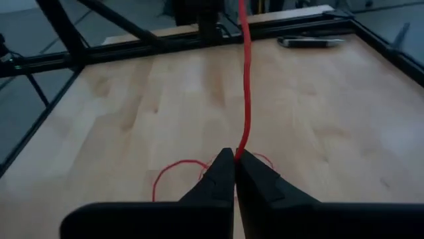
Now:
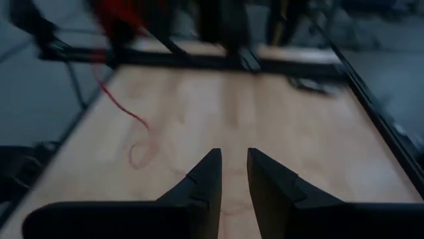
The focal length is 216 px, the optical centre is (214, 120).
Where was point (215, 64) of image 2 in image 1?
[191, 41]
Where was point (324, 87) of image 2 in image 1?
[324, 40]
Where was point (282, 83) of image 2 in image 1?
[273, 48]
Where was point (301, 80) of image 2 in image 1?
[294, 38]
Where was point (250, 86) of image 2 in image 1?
[235, 57]
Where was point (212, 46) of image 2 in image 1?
[186, 26]
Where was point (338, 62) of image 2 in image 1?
[333, 9]
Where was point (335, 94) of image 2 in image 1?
[340, 45]
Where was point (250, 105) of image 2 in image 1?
[238, 76]
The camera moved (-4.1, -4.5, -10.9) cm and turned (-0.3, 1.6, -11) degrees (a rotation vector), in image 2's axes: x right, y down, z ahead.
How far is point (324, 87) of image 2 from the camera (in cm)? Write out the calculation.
In image 1: (324, 40)
Lens distortion: small
Without the rotation = (324, 40) rotated by (0.3, -1.6, 11) degrees = (330, 62)
Shift in y = 62 − 87 = -25 px
Pixels from centre = 62 − 120 = -58 px
Depth = (focal length × move down − pixels from centre × move ahead) / shift = (216 × (-4.5) − (-58) × (-10.9)) / (-25) = (-972 − 632.2) / (-25) = -1604.2 / (-25) = 64.2 cm
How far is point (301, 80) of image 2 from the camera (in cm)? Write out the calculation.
In image 1: (294, 38)
Lens distortion: small
Without the rotation = (294, 38) rotated by (0.3, -1.6, 11) degrees = (301, 54)
Shift in y = 54 − 80 = -26 px
Pixels from centre = 54 − 120 = -66 px
Depth = (focal length × move down − pixels from centre × move ahead) / shift = (216 × (-4.5) − (-66) × (-10.9)) / (-26) = (-972 − 719.4) / (-26) = -1691.4 / (-26) = 65.1 cm
